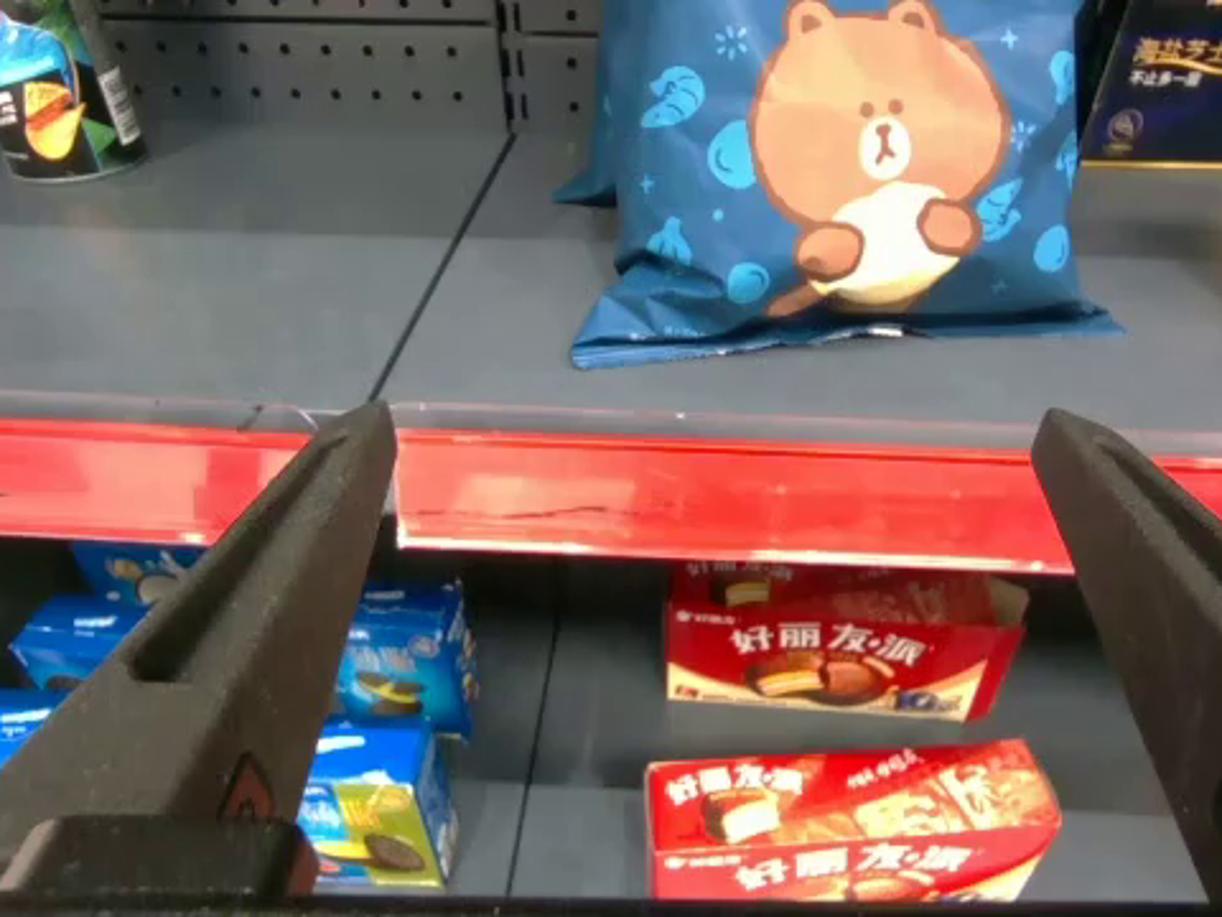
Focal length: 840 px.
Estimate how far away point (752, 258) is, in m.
0.293
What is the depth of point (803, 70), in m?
0.279
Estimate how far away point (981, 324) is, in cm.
34.1
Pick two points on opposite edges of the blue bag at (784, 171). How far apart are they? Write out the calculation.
Real span ≈ 23.4 cm
Endpoints: (568, 186), (1076, 151)
Span in the image = √((1076 - 568)² + (186 - 151)²) = 509 px
